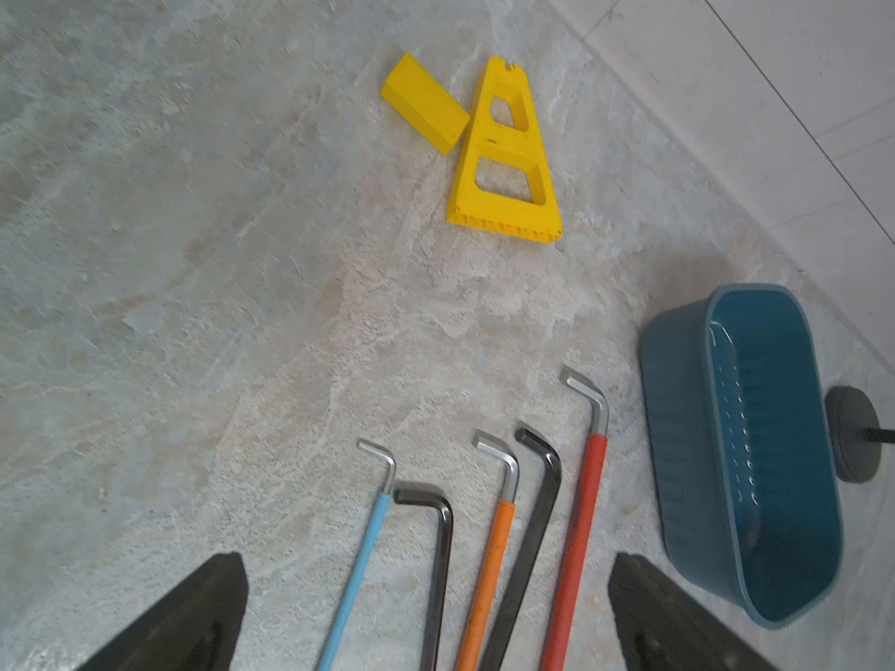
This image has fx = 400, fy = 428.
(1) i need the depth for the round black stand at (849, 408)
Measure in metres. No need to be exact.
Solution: I'd say 0.49 m.
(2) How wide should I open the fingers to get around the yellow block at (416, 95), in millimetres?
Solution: Best guess: 32 mm.
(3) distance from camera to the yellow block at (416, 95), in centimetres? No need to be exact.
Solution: Approximately 27 cm.
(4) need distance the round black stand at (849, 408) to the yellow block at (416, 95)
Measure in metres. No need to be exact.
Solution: Approximately 0.62 m.
